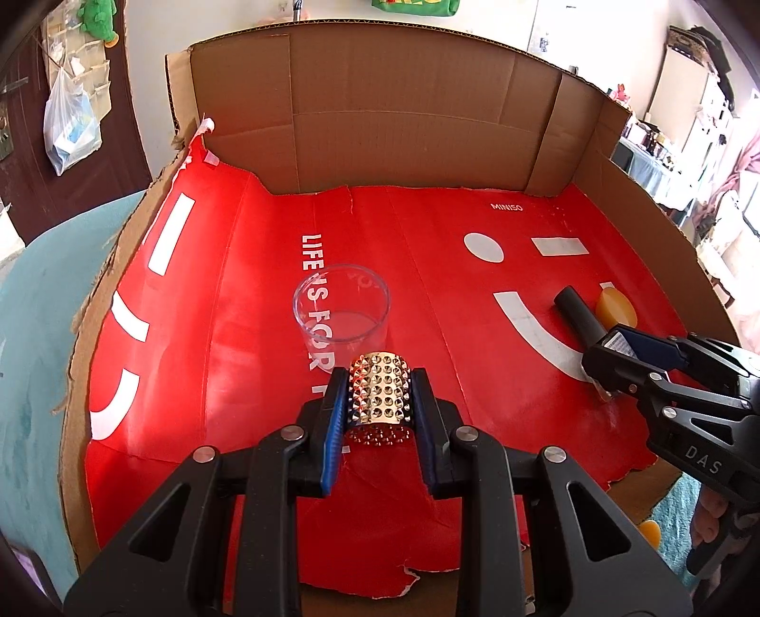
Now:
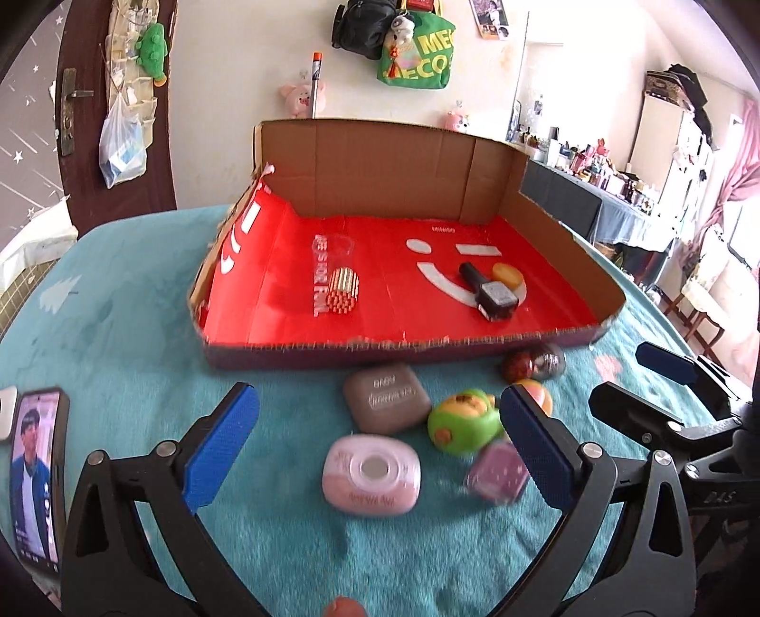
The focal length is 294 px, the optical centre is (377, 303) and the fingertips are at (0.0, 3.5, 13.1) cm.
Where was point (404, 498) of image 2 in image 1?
out of view
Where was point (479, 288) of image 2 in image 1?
[597, 347]
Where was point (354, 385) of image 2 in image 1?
out of view
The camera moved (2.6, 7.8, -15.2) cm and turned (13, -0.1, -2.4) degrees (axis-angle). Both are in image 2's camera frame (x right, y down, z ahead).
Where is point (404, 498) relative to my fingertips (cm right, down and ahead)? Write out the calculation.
Same point in image 1: out of view, so can't triangulate
Estimated depth ≈ 12.2 cm
Right of the camera ≈ 1.4 cm
Down from the camera ≈ 9.7 cm
From the fingertips = (right, down, depth) - fingertips = (1.4, 9.7, 12.2) - (0.0, 3.5, 13.1) = (1.4, 6.2, -0.9) cm
Between the fingers? no
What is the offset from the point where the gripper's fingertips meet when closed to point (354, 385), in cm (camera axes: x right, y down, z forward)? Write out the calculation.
Same point in image 1: out of view, so can't triangulate
Estimated depth ≈ 17.7 cm
Right of the camera ≈ -1.4 cm
Down from the camera ≈ 5.1 cm
From the fingertips = (right, down, depth) - fingertips = (-1.4, 5.1, 17.7) - (0.0, 3.5, 13.1) = (-1.4, 1.6, 4.6) cm
Between the fingers? no
